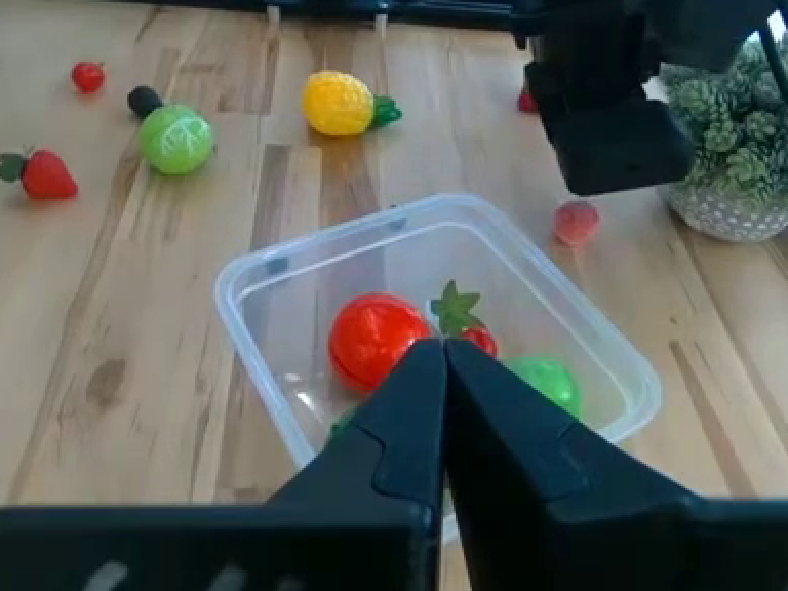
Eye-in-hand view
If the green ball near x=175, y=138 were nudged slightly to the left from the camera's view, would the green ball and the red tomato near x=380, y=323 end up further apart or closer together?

further apart

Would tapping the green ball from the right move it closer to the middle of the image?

no

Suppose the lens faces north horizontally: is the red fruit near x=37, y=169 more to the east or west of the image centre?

west

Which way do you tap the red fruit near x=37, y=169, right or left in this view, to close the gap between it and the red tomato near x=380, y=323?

right

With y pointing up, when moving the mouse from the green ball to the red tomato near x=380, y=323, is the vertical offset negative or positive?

negative

